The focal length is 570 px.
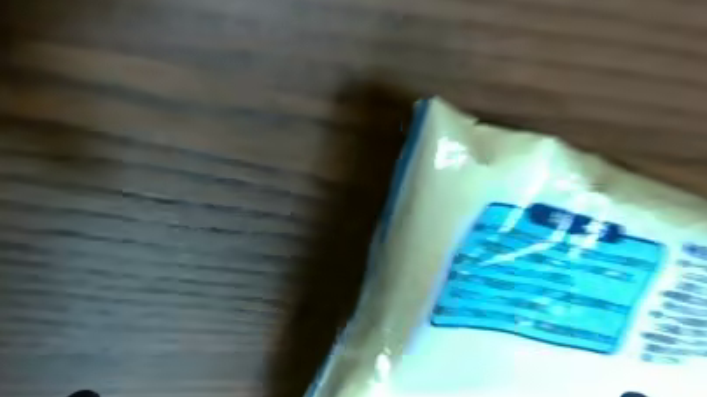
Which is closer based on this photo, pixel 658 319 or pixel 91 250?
pixel 91 250

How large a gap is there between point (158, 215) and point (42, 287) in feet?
0.11

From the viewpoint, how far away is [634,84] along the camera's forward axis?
162 millimetres

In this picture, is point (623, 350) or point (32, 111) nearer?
point (32, 111)

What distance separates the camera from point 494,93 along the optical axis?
148 millimetres

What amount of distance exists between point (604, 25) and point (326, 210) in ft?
0.28

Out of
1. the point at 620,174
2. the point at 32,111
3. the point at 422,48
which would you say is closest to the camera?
the point at 32,111

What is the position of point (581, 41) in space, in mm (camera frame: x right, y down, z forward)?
(59, -41, 150)

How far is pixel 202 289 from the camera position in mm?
147

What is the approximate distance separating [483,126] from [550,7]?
0.113ft

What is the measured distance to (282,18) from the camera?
0.12 m

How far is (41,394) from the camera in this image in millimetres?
145

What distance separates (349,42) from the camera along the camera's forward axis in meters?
0.13

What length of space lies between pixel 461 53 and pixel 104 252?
0.322ft

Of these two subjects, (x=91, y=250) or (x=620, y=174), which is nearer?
(x=91, y=250)

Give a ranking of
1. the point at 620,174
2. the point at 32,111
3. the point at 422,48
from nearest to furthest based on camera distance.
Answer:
the point at 32,111, the point at 422,48, the point at 620,174

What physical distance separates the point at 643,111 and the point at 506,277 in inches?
2.60

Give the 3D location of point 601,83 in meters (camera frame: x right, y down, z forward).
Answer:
(0.068, -0.032, 0.158)

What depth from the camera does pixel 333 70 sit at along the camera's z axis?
0.432 feet

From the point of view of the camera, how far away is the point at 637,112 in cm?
16.7

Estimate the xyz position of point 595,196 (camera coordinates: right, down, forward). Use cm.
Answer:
(6.3, 0.0, 14.7)

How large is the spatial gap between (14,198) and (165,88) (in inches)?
1.59

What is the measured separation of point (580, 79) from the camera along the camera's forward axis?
0.15m
